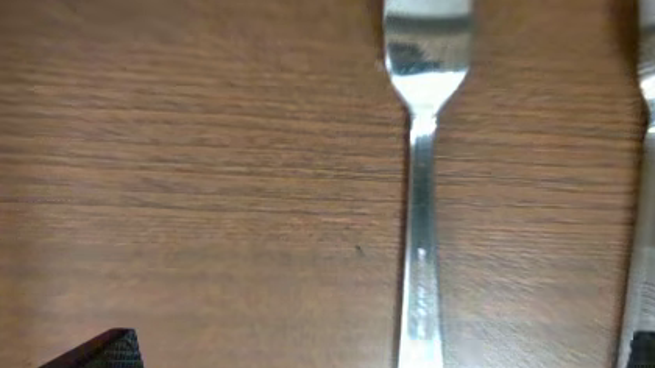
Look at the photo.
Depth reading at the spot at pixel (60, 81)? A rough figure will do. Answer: 17 cm
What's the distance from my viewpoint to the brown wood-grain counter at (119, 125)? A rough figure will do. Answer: 17 cm
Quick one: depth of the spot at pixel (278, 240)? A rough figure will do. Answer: 18 cm
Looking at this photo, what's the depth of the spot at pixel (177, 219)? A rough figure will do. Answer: 18 cm
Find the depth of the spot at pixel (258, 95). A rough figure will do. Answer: 17 cm
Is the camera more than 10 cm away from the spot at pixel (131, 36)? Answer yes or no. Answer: yes
